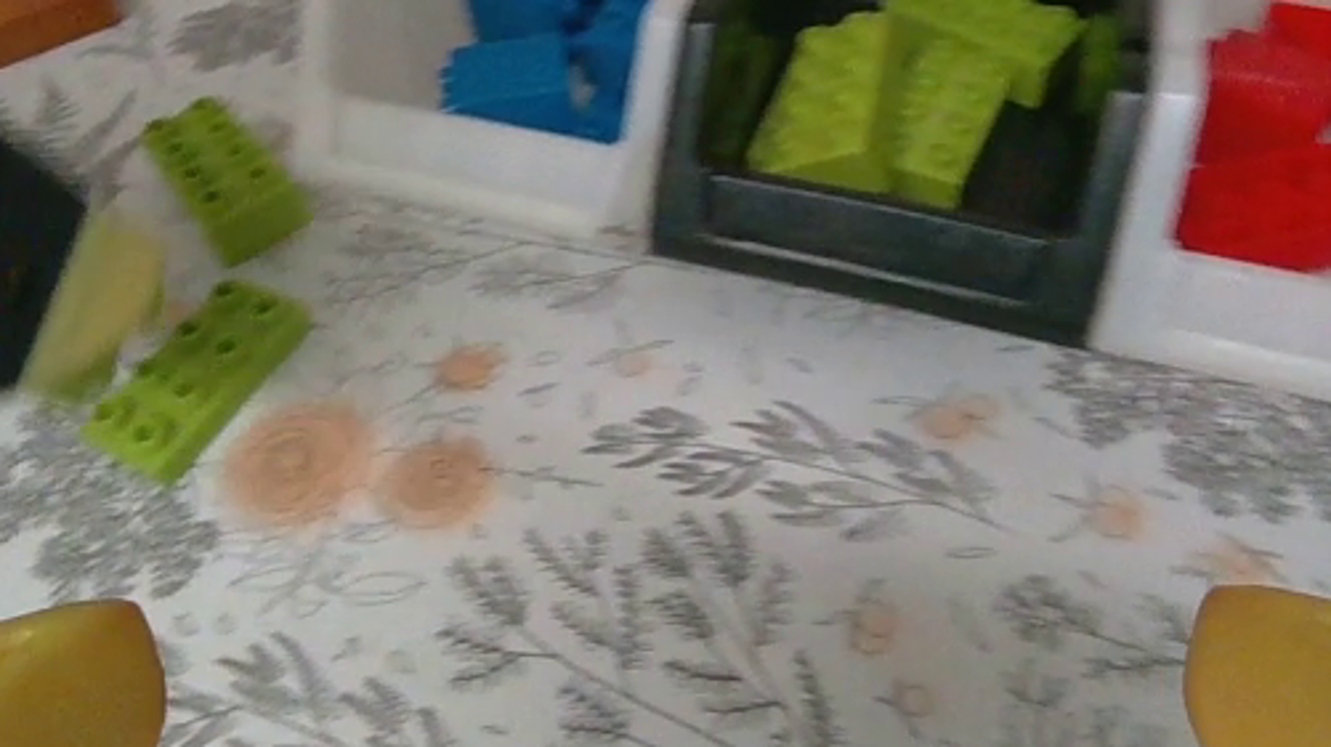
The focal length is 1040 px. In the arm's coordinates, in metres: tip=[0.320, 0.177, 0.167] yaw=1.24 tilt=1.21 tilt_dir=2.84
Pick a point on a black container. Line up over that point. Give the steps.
Black container: at (920, 256)
Where the gripper would land: below the picture
Offset right in the picture ≈ 0.059 m
Offset up in the picture ≈ 0.150 m
Picture right, in the arm's axes = (cos(yaw), sin(yaw)) = (cos(1.24), sin(1.24)) = (0.325, 0.946)
Picture up, in the arm's axes = (-sin(yaw), cos(yaw)) = (-0.946, 0.325)
Move = offset right · picture right + offset up · picture up = 0.059 · (0.325, 0.946) + 0.150 · (-0.946, 0.325) = (-0.123, 0.105) m
Target = tip + move = (0.320, 0.177) + (-0.123, 0.105) = (0.197, 0.282) m
Distance to move = √((-0.123)² + 0.105²) = 0.162 m
Lined up before the move (within 0.02 m)? 0.162 ≥ 0.02, so no
